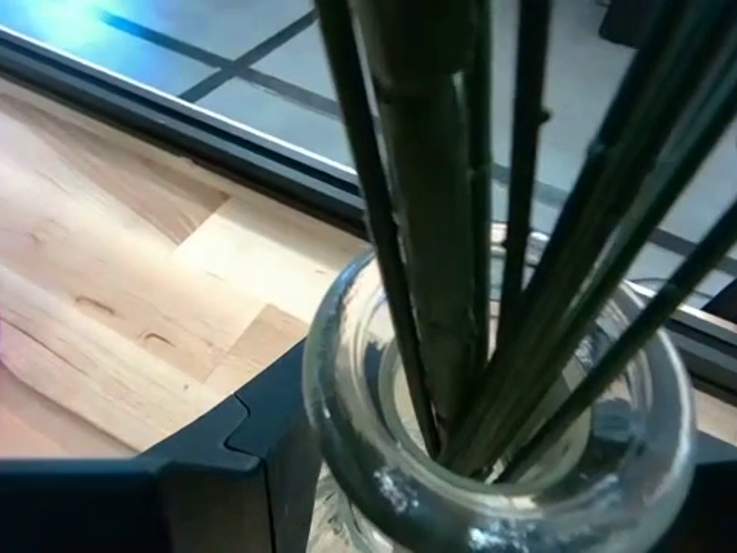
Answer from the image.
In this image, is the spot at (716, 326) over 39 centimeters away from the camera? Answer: No.
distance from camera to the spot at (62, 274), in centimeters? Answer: 22.1
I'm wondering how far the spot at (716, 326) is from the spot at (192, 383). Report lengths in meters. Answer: 0.208
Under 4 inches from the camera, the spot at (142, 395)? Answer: No.
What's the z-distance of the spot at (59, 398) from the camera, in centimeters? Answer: 18.7
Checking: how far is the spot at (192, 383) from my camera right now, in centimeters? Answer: 19.3
